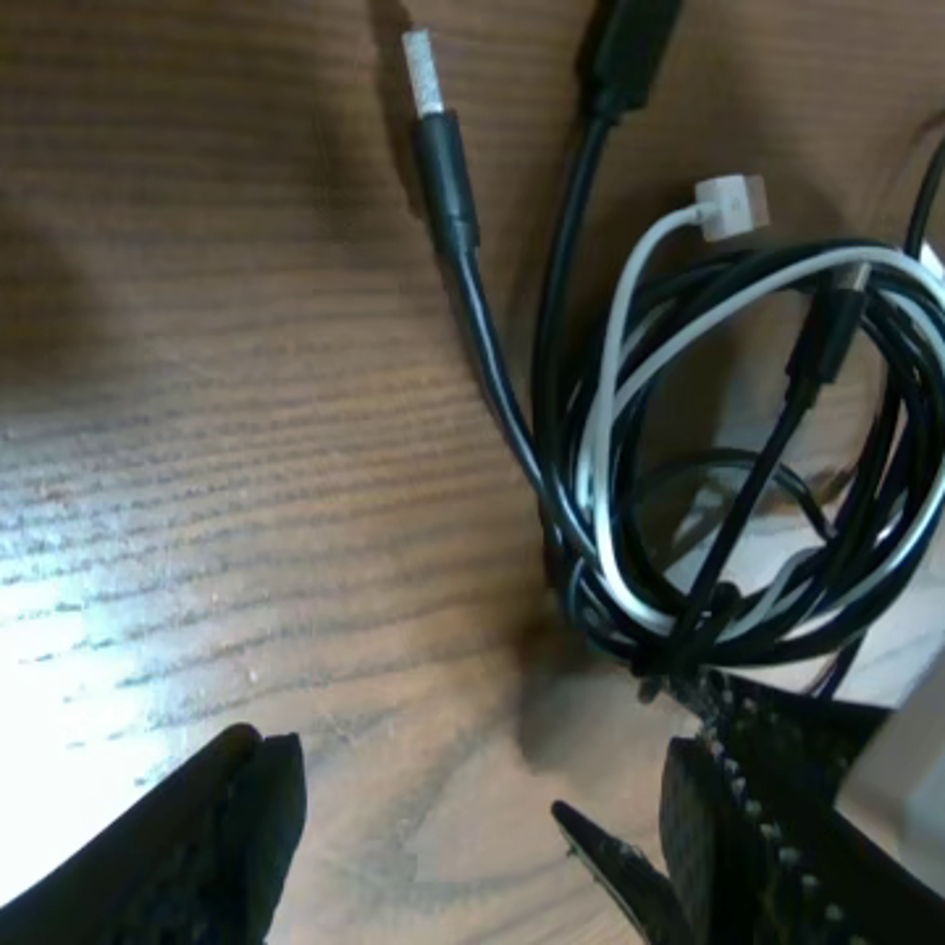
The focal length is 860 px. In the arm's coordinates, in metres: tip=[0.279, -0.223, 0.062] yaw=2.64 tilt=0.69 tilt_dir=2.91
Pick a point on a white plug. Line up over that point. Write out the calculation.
White plug: pixel (728, 195)
Spot straight below the gripper: (220, 571)
Offset right in the picture: about 0.122 m
Offset up in the picture: about 0.066 m
Picture right, in the arm's axes = (cos(yaw), sin(yaw)) = (cos(2.64), sin(2.64)) = (-0.877, 0.481)
Picture up, in the arm's axes = (-sin(yaw), cos(yaw)) = (-0.481, -0.877)
Move = offset right * picture right + offset up * picture up = 0.122 * (-0.877, 0.481) + 0.066 * (-0.481, -0.877) = (-0.139, 0.001) m
Target = tip + move = (0.279, -0.223) + (-0.139, 0.001) = (0.140, -0.222) m
Length of the move = sqrt((-0.139)^2 + 0.001^2) = 0.139 m
Already lined up (within 0.02 m)? 0.139 >= 0.02, so no
